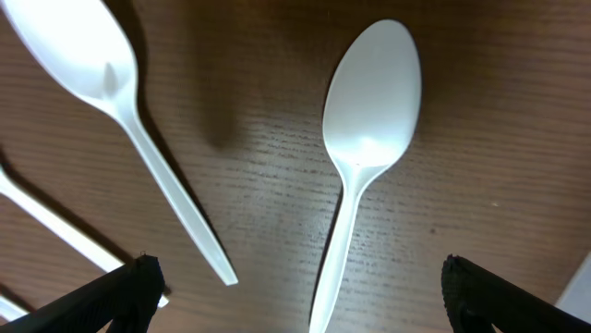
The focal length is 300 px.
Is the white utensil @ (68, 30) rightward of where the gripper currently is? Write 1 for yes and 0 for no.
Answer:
0
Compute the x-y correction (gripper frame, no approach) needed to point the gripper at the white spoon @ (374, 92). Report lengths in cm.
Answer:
Right 3.1 centimeters / up 4.7 centimeters
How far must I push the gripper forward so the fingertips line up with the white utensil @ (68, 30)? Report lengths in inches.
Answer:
Approximately 2.1 inches
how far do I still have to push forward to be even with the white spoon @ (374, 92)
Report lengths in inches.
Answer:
Approximately 1.9 inches
